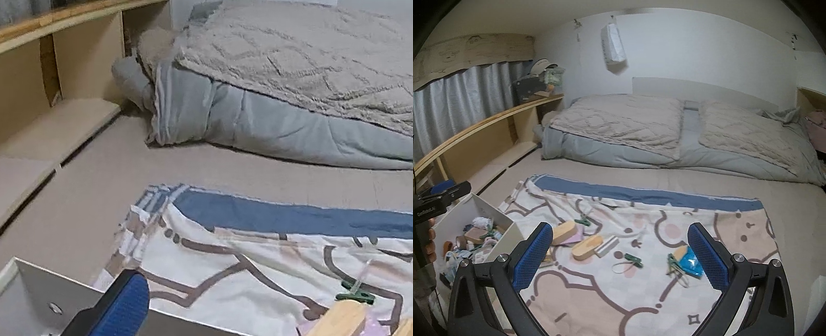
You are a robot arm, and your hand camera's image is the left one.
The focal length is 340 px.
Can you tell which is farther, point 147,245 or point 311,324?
point 147,245

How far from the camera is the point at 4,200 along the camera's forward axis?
0.560 metres

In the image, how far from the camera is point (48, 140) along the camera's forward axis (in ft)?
2.521

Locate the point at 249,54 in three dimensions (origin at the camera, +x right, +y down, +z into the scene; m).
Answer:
(0.088, -0.257, 0.733)

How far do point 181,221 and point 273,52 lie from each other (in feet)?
1.500

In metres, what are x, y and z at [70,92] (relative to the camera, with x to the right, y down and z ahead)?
(-0.431, -0.228, 0.984)

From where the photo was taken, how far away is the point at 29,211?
0.582 m

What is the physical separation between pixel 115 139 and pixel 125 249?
0.403m

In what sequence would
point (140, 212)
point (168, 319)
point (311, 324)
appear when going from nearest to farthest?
point (168, 319)
point (311, 324)
point (140, 212)

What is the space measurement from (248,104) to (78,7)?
0.446m

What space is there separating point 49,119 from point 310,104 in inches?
27.22

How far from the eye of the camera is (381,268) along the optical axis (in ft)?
1.348

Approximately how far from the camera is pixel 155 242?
0.471m

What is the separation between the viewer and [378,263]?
417mm

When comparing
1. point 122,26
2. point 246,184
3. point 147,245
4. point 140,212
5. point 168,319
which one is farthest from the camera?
point 122,26

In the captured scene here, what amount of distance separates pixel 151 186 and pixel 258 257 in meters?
0.272

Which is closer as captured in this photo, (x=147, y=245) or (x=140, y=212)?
(x=147, y=245)

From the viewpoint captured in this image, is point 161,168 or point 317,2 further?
point 317,2

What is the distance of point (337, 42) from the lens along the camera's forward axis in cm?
78.0

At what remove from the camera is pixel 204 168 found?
0.700 m

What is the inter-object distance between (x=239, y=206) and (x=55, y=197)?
35.5 centimetres

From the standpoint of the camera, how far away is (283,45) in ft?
2.442

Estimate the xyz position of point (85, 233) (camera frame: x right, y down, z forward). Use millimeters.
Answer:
(-205, 104, 534)
